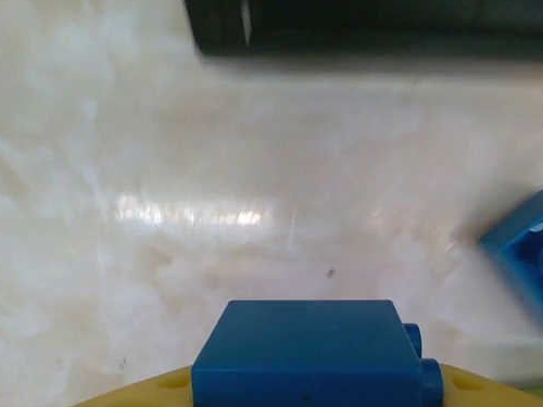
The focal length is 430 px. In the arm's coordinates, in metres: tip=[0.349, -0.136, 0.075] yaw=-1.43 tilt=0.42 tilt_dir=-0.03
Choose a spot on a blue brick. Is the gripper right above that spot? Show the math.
Blue brick: at (307, 390)
Spot straight below the gripper: (320, 386)
Offset right in the image ≈ -0.004 m
Offset up in the image ≈ 0.010 m
Image right, in the arm's axes = (cos(yaw), sin(yaw)) = (cos(-1.43), sin(-1.43)) = (0.140, -0.990)
Image up, in the arm's axes = (-sin(yaw), cos(yaw)) = (0.990, 0.140)
Move = offset right × image right + offset up × image up = -0.004 × (0.140, -0.990) + 0.010 × (0.990, 0.140) = (0.009, 0.005) m
Target = tip + move = (0.349, -0.136) + (0.009, 0.005) = (0.358, -0.131) m
Distance to move = √(0.009² + 0.005²) = 0.010 m
Lined up (within 0.02 m)? 0.010 < 0.02, so yes
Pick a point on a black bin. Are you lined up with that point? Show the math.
Black bin: at (400, 10)
Spot straight below the gripper: (320, 386)
Offset right in the image ≈ 0.023 m
Offset up in the image ≈ 0.092 m
Image right, in the arm's axes = (cos(yaw), sin(yaw)) = (cos(-1.43), sin(-1.43)) = (0.140, -0.990)
Image up, in the arm's axes = (-sin(yaw), cos(yaw)) = (0.990, 0.140)
Move = offset right × image right + offset up × image up = 0.023 × (0.140, -0.990) + 0.092 × (0.990, 0.140) = (0.094, -0.010) m
Target = tip + move = (0.349, -0.136) + (0.094, -0.010) = (0.443, -0.146) m
Distance to move = √(0.094² + (-0.010)²) = 0.095 m
Lined up (within 0.02 m)? 0.095 ≥ 0.02, so no
